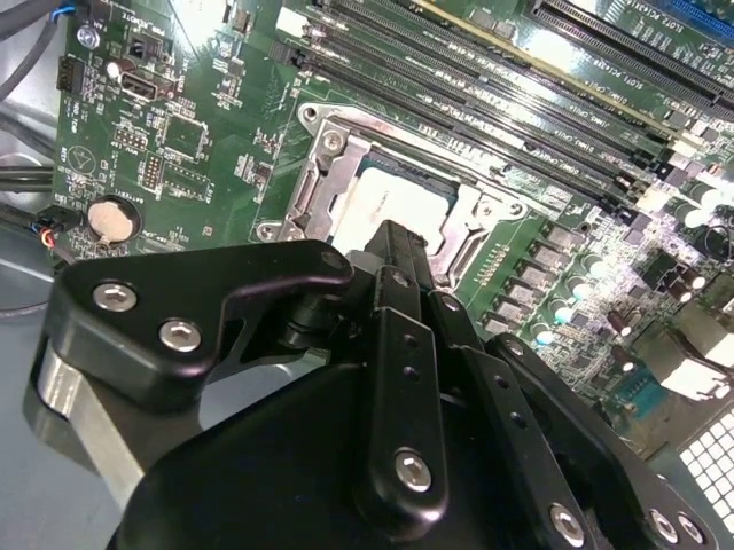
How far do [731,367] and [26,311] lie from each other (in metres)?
0.306

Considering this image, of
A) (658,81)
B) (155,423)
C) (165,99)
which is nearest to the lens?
(155,423)

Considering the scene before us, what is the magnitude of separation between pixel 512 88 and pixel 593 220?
0.227 ft

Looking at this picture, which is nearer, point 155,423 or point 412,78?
point 155,423

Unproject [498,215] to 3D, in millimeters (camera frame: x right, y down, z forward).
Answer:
(57, -24, 194)

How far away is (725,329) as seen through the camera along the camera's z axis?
189mm

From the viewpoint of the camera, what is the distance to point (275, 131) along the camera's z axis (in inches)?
7.33

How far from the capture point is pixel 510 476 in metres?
0.071

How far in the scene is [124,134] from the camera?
19.0 centimetres

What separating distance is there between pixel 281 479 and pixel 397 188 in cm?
14.2

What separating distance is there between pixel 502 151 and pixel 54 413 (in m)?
0.169

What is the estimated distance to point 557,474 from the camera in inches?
2.93

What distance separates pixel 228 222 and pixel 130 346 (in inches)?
5.89

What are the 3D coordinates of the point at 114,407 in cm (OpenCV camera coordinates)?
(-3.6, 2.0, 6.5)

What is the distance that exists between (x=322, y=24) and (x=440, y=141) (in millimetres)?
62

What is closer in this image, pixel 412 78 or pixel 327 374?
pixel 327 374

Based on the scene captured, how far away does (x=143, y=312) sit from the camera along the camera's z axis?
70 mm

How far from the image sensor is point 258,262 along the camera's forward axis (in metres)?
0.096

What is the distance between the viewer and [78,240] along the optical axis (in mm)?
216

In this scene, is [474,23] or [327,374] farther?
[474,23]

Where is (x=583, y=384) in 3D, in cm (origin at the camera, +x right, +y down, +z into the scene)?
(11.6, 6.0, 24.0)

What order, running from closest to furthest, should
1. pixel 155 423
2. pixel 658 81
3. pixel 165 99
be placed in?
1. pixel 155 423
2. pixel 658 81
3. pixel 165 99

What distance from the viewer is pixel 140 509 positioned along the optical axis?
0.051 meters
